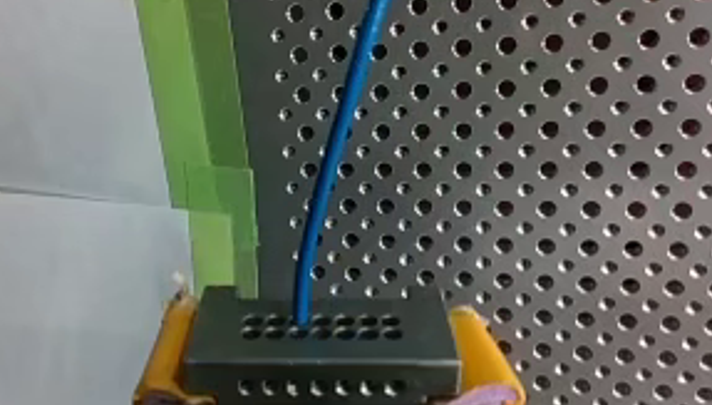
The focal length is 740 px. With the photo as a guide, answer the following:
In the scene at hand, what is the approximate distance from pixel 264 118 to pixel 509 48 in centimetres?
12.7

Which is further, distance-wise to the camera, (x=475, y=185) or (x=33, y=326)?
(x=33, y=326)

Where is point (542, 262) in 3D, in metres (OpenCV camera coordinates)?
(0.095, 0.030, 0.387)

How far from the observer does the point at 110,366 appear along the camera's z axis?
18.98 inches

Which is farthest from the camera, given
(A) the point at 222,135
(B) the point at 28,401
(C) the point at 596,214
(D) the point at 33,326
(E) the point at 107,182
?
(B) the point at 28,401

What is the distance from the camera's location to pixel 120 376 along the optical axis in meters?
0.483

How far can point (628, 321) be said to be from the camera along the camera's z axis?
392 mm

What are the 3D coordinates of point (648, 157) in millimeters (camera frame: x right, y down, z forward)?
(136, -21, 358)

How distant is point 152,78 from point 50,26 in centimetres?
6.3

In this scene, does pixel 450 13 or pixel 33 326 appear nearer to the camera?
pixel 450 13

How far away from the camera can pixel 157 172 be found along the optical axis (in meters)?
0.415

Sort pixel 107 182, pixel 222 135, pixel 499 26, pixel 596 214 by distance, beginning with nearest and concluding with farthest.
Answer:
pixel 499 26 < pixel 596 214 < pixel 222 135 < pixel 107 182

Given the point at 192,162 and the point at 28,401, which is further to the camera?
the point at 28,401

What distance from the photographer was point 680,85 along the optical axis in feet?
1.130

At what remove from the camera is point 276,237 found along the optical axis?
1.357 feet

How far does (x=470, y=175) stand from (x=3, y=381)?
14.36 inches

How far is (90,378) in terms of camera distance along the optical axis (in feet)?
1.611

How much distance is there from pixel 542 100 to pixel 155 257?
23.5 centimetres

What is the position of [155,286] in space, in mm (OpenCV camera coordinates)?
(-122, 51, 446)

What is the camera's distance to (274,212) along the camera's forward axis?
40.8cm

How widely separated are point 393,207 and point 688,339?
0.535ft

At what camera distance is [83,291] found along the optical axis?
462 millimetres

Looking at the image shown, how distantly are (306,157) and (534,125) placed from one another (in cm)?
11.6
